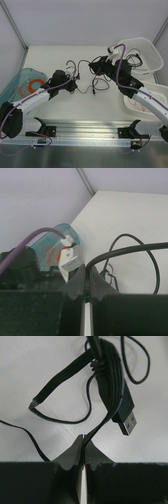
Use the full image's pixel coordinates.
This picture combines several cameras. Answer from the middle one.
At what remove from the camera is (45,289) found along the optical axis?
0.943 ft

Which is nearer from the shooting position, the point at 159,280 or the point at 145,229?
the point at 159,280

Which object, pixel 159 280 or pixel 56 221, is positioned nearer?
pixel 159 280

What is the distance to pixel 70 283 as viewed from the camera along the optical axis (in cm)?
9.3

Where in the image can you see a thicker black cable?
(140, 249)

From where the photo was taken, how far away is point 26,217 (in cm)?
69.3

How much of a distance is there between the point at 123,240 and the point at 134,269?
0.140 meters

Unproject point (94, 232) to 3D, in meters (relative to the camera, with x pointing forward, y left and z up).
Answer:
(0.675, -0.053, 0.096)

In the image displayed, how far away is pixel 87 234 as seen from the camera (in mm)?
691

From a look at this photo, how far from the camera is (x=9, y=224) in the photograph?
658 mm

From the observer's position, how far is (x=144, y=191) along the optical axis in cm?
64.4

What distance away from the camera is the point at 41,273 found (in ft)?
0.962

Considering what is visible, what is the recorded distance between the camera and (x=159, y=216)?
53.9cm

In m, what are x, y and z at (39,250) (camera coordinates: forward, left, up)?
(0.746, 0.239, 0.008)

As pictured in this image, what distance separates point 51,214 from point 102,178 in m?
0.342

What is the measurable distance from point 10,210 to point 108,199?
0.502 metres

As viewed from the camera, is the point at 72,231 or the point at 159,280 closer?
the point at 159,280

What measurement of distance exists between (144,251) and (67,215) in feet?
1.734
